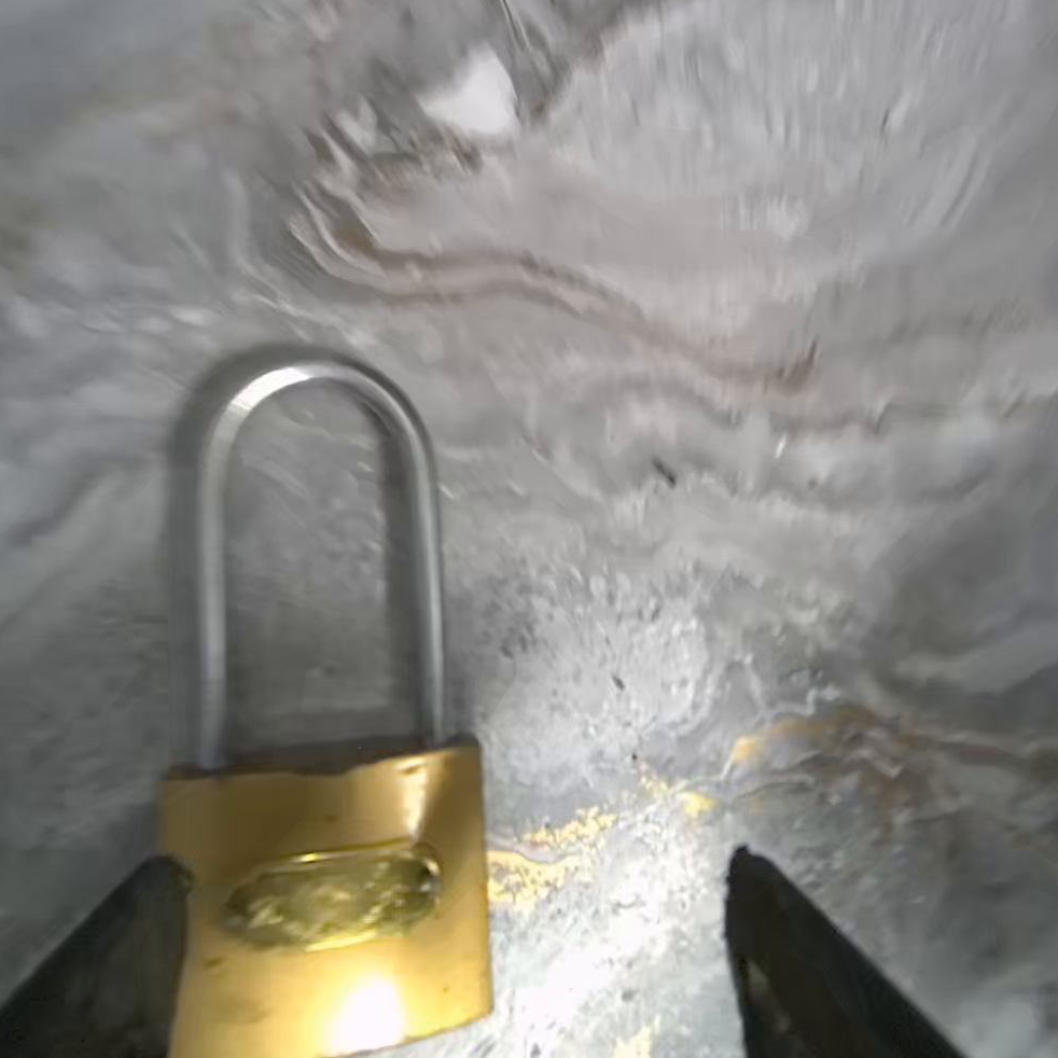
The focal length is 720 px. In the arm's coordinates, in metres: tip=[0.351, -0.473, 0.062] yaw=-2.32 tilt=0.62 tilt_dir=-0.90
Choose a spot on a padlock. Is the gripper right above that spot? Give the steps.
Padlock: at (330, 927)
Where the gripper would land: (433, 828)
Offset right in the image ≈ -0.017 m
Offset up in the image ≈ -0.014 m
Image right, in the arm's axes = (cos(yaw), sin(yaw)) = (cos(-2.32), sin(-2.32)) = (-0.681, -0.732)
Image up, in the arm's axes = (-sin(yaw), cos(yaw)) = (0.732, -0.681)
Move = offset right * image right + offset up * image up = -0.017 * (-0.681, -0.732) + (-0.014) * (0.732, -0.681) = (0.001, 0.022) m
New position = tip + move = (0.351, -0.473) + (0.001, 0.022) = (0.352, -0.451) m
Length of the move = sqrt(0.001^2 + 0.022^2) = 0.022 m
Lined up (within 0.02 m)? 0.022 >= 0.02, so no
